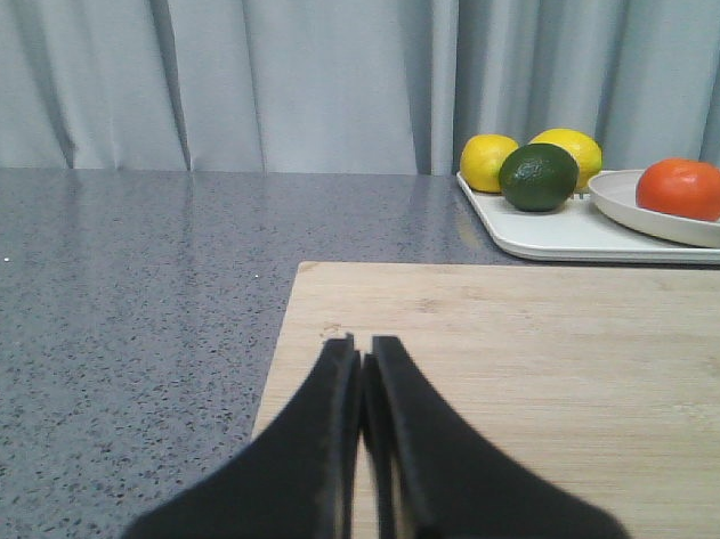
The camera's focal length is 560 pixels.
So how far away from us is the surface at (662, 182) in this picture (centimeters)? 47.5 cm
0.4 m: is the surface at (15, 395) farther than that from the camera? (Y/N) N
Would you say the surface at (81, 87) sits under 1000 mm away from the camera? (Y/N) Y
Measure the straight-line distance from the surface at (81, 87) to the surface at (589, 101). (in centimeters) 60.2 cm
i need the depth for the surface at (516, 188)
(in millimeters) 517 mm
